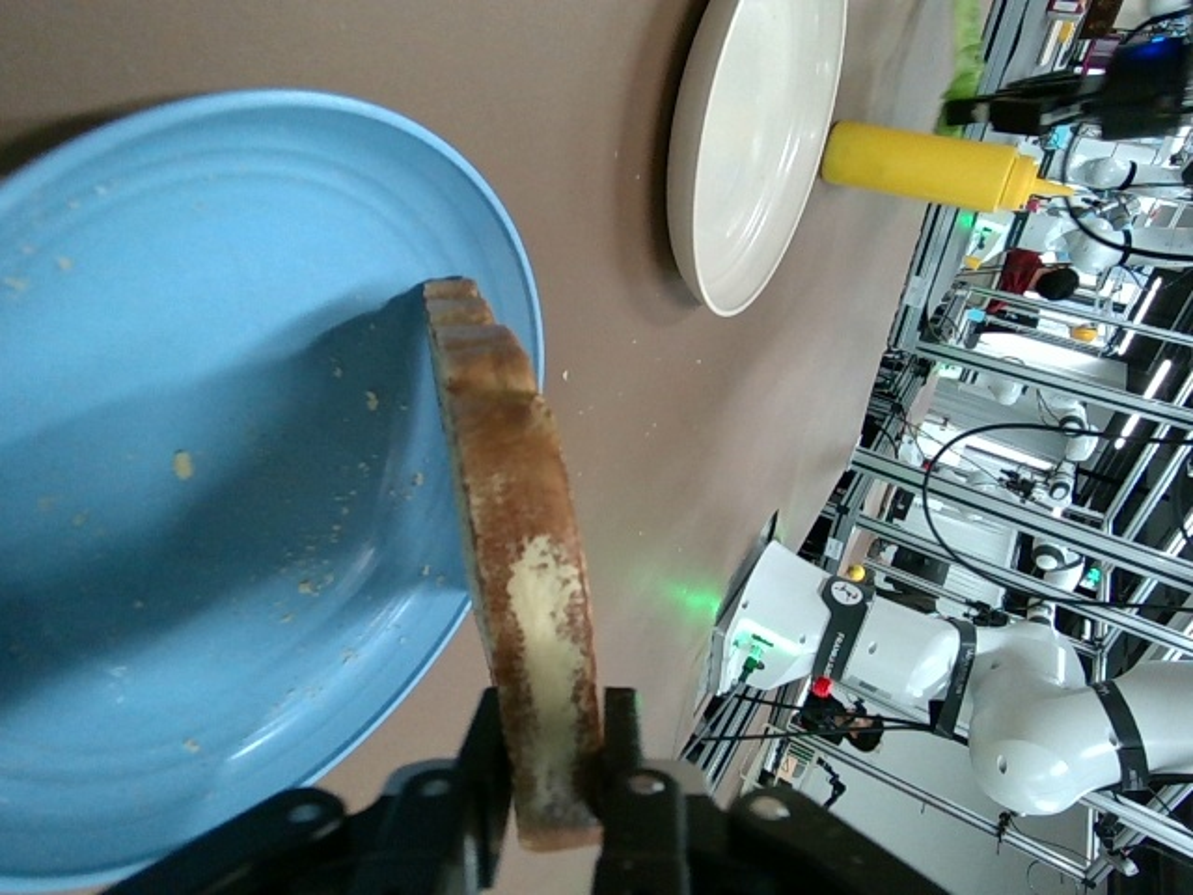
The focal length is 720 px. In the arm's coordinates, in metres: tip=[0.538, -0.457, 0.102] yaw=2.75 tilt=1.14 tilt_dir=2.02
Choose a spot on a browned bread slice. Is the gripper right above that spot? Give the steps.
Browned bread slice: pixel (524, 554)
Where the gripper would land: (264, 557)
Error right in the picture ≈ -0.003 m
Error up in the picture ≈ 0.064 m
Picture right, in the arm's axes = (cos(yaw), sin(yaw)) = (cos(2.75), sin(2.75)) = (-0.924, 0.382)
Picture up, in the arm's axes = (-sin(yaw), cos(yaw)) = (-0.382, -0.924)
Move = error right × picture right + error up × picture up = -0.003 × (-0.924, 0.382) + 0.064 × (-0.382, -0.924) = (-0.022, -0.060) m
Target = tip + move = (0.538, -0.457) + (-0.022, -0.060) = (0.516, -0.517) m
Distance to move = √((-0.022)² + (-0.060)²) = 0.064 m
Lined up (within 0.02 m)? 0.064 ≥ 0.02, so no
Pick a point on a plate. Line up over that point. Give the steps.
Plate: pixel (233, 567)
Where the gripper would land: (264, 557)
Error right in the picture ≈ -0.008 m
Error up in the picture ≈ 0.004 m
Picture right, in the arm's axes = (cos(yaw), sin(yaw)) = (cos(2.75), sin(2.75)) = (-0.924, 0.382)
Picture up, in the arm's axes = (-sin(yaw), cos(yaw)) = (-0.382, -0.924)
Move = error right × picture right + error up × picture up = -0.008 × (-0.924, 0.382) + 0.004 × (-0.382, -0.924) = (0.006, -0.007) m
Target = tip + move = (0.538, -0.457) + (0.006, -0.007) = (0.544, -0.464) m
Distance to move = √(0.006² + (-0.007)²) = 0.009 m
Lined up to begin with (within 0.02 m)? 0.009 < 0.02, so yes
